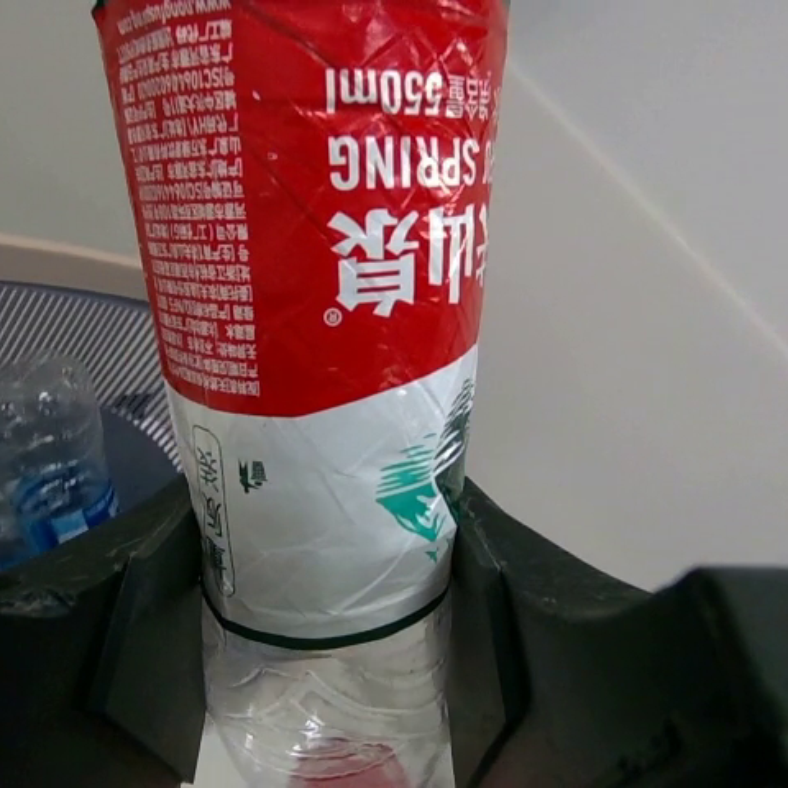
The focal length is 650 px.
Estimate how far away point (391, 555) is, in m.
0.10
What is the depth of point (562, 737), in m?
0.06
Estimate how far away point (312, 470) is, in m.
0.09
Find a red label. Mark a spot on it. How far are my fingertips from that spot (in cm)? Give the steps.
Where the fingertips would meet: pixel (331, 472), depth ≈ 14.9 cm
Red label: pixel (309, 138), depth ≈ 7.1 cm
Forward = object depth - fingertip depth = 7.1 - 14.9 = -7.8 cm
Right of the fingertips ≈ 0.1 cm
Down from the fingertips ≈ -4.5 cm
Distance = √(forward² + right² + down²) = √((-7.8)² + 0.1² + (-4.5)²) = 9.0 cm
